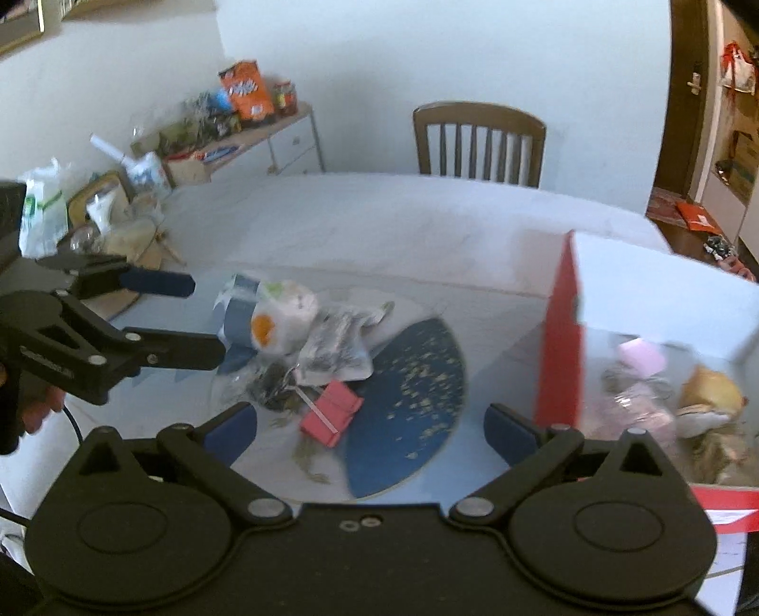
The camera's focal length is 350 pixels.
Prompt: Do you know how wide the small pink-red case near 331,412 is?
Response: About 3.5 cm

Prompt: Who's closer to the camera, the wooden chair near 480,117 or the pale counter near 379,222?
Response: The pale counter

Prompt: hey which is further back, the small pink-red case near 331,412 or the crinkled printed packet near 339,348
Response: The crinkled printed packet

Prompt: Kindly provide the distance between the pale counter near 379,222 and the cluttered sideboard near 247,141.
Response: About 71.5 cm

